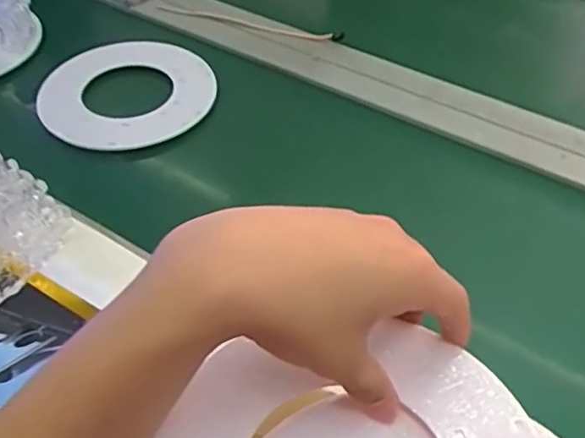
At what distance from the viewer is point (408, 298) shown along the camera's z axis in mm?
298

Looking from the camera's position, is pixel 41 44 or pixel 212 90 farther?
pixel 41 44

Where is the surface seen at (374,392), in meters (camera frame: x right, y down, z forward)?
(0.041, 0.087, 0.322)

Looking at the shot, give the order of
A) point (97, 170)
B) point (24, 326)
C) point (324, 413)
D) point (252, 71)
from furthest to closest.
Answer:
point (252, 71) > point (97, 170) > point (24, 326) > point (324, 413)

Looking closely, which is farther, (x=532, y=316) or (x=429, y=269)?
(x=532, y=316)

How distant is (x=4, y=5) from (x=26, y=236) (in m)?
0.374

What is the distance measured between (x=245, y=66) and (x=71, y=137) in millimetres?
221

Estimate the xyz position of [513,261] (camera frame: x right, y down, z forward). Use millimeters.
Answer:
(229, 44, 673)

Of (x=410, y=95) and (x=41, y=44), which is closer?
(x=410, y=95)

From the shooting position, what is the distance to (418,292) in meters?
0.300

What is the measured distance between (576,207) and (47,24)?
2.187ft

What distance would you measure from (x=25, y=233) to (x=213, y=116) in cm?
25.8

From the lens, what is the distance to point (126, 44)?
30.57 inches

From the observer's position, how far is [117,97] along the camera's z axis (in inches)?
27.89

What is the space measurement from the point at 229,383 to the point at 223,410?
0.054 feet

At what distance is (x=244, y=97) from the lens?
0.723m

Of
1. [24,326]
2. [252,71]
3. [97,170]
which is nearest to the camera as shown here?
[24,326]

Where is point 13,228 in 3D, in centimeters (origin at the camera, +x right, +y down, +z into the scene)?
(-22.4, 0.8, 51.1)

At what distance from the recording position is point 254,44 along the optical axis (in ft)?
2.632

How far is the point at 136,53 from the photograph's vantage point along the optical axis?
2.509 feet

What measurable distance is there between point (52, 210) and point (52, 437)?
29.1cm

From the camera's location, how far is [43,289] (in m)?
0.538

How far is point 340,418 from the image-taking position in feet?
1.111
